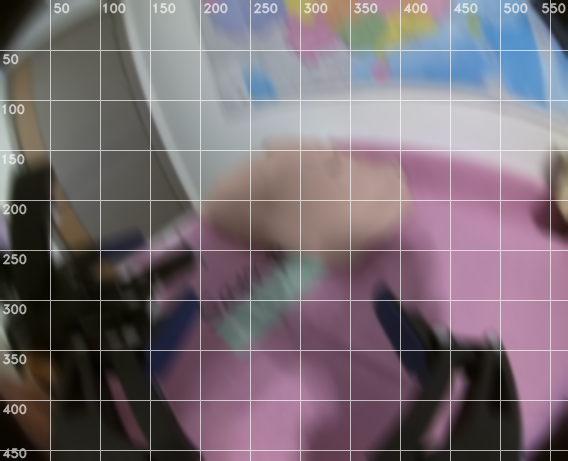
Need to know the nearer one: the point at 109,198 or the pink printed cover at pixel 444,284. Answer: The pink printed cover at pixel 444,284
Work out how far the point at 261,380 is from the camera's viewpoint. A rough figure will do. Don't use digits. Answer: Fifteen centimetres
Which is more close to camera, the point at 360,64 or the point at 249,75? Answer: The point at 360,64
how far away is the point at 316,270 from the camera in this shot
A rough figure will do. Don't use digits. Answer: Twenty-three centimetres
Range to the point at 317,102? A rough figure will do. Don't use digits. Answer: Thirty-six centimetres
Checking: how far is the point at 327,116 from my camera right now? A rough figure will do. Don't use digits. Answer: Thirty-seven centimetres
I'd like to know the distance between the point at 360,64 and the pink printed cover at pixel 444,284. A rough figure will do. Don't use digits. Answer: Thirty-three centimetres
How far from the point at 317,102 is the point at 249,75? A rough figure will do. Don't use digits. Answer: Twenty centimetres
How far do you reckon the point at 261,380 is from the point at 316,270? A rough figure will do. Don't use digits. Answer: Thirteen centimetres
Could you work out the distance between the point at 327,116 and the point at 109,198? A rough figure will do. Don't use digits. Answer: One hundred thirty centimetres
